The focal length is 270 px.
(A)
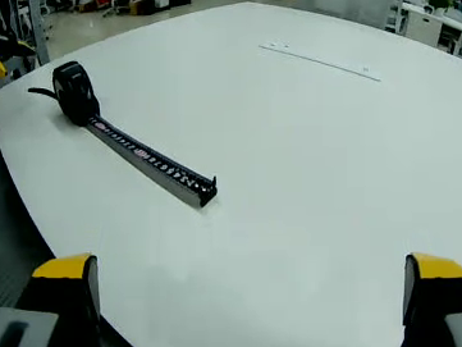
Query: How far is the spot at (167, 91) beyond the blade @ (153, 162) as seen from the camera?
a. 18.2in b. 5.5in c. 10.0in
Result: b.
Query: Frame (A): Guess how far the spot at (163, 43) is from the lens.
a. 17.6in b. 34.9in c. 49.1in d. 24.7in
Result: d.
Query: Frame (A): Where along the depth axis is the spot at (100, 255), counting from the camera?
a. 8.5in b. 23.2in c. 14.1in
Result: a.
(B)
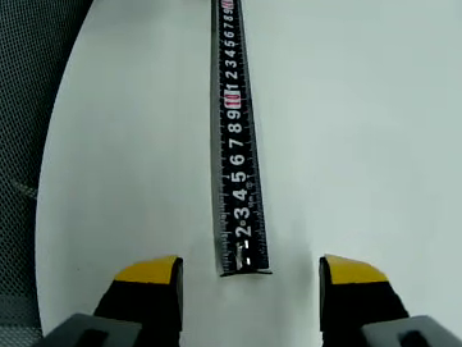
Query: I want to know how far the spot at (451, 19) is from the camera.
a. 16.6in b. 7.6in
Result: b.
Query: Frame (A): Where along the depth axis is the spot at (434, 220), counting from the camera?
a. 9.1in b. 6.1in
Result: a.
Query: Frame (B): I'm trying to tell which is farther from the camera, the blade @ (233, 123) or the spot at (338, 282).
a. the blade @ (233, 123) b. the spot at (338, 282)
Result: a.
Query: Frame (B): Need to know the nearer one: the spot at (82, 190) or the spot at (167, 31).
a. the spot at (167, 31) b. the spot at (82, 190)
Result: b.
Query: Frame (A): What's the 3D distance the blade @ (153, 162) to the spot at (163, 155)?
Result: 0.5in
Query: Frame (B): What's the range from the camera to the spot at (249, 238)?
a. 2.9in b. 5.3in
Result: b.
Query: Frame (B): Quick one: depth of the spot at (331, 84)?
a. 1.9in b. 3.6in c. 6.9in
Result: c.
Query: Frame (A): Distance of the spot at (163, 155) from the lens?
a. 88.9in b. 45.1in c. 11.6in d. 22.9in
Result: c.
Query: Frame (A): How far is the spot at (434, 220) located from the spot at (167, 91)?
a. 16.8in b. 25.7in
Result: a.
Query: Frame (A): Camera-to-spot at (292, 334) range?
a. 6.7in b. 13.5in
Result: a.
